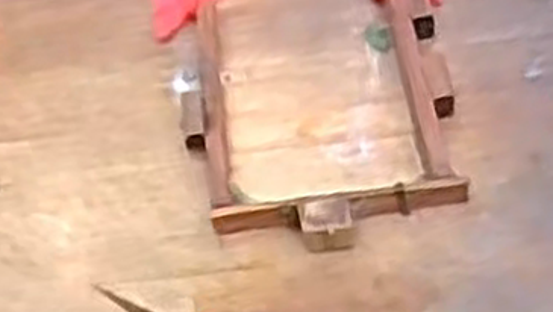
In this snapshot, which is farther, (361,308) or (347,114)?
(347,114)

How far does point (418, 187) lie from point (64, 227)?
0.157m

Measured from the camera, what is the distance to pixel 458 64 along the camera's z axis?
54.0 centimetres

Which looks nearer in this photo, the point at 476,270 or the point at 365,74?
the point at 476,270

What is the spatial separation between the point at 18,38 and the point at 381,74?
0.176 metres

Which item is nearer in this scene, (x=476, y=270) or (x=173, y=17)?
(x=476, y=270)

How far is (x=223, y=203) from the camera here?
1.616 ft

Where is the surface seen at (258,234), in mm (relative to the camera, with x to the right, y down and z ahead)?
(-8, 34, 502)

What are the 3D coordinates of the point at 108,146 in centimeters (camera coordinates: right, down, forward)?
(-7.6, -0.4, 52.9)

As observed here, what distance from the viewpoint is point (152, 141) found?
52.8cm

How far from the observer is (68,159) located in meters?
0.527

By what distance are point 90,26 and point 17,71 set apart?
0.135 ft

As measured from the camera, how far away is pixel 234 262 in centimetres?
49.6

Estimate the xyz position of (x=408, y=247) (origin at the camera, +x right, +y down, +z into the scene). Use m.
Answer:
(0.056, 0.039, 0.492)

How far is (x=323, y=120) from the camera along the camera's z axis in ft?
1.726

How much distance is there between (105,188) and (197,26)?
9.1 centimetres

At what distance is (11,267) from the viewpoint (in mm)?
501

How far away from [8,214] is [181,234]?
78 millimetres

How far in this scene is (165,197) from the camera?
515mm

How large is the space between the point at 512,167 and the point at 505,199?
1.6cm

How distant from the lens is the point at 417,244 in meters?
0.493
